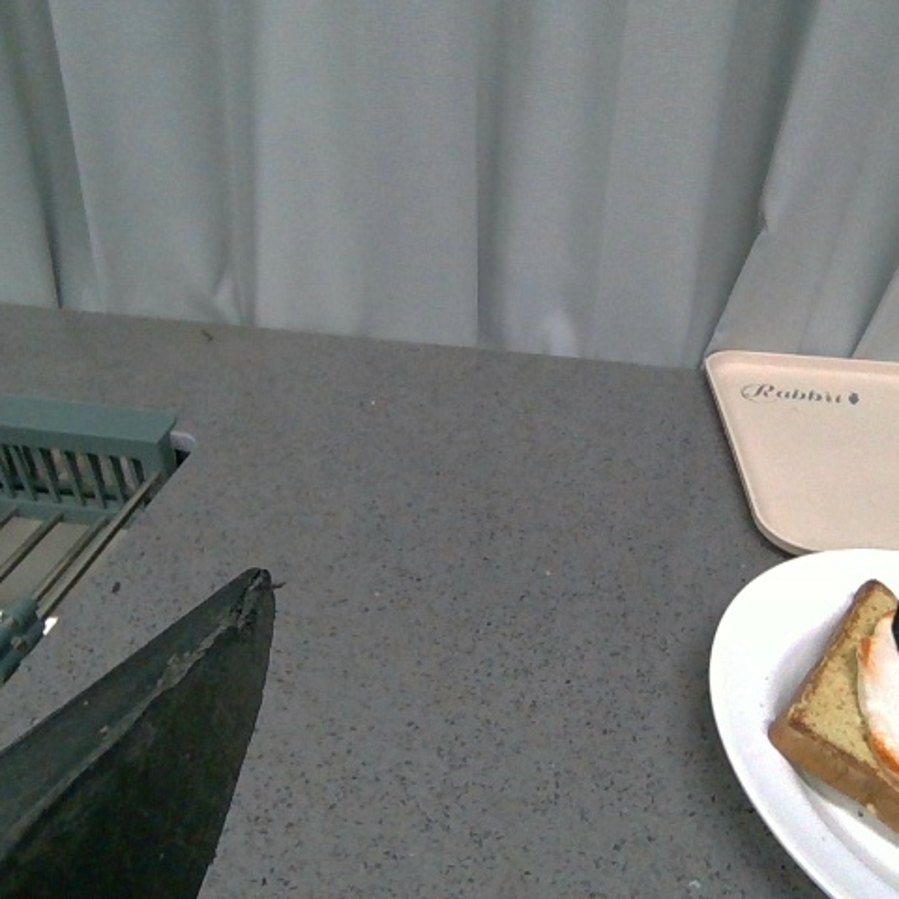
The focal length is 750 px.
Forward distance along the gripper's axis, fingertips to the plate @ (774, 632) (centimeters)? about 20.1 cm
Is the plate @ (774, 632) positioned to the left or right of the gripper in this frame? right
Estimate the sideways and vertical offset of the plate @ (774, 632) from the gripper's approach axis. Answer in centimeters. right 12.3 cm, then down 19.4 cm
